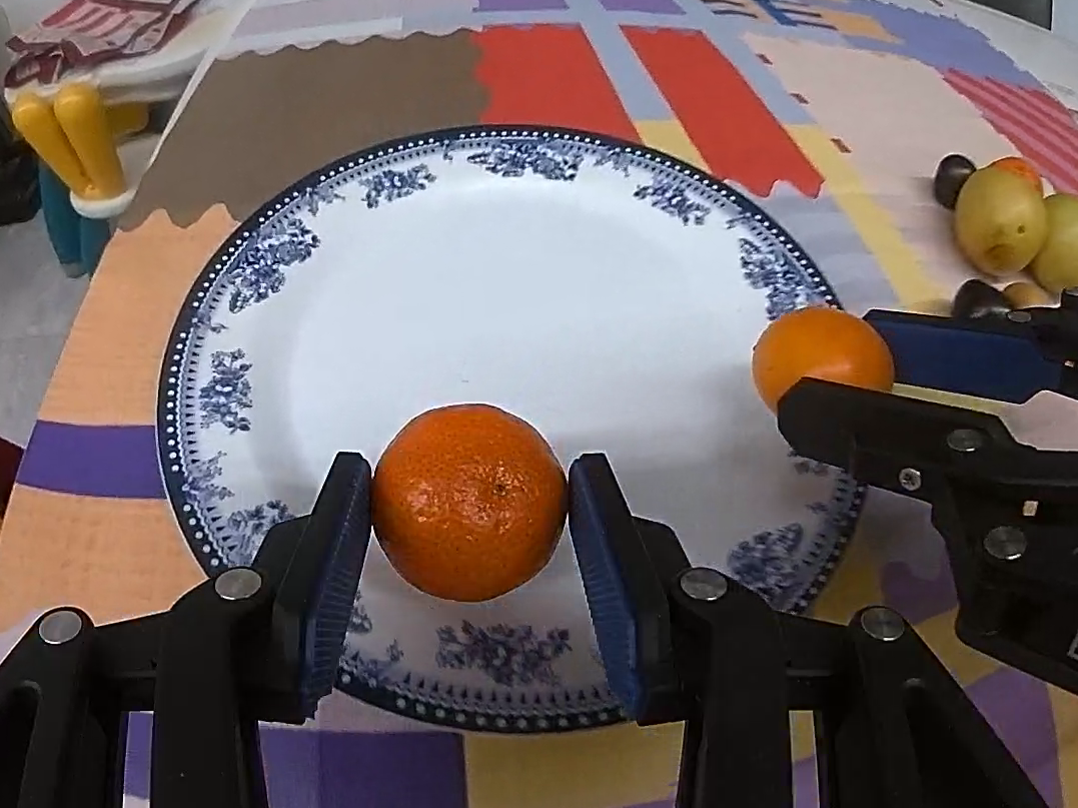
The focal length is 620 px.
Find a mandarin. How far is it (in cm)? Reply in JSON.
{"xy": [468, 499], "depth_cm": 10.4}
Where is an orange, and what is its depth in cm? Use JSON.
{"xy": [819, 355], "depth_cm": 12.4}
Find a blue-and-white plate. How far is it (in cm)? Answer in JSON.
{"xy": [237, 273], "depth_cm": 20.0}
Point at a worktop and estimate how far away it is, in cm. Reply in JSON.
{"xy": [856, 132], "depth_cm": 28.4}
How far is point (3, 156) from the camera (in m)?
1.405
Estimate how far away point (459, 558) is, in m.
0.102
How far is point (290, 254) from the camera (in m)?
0.210
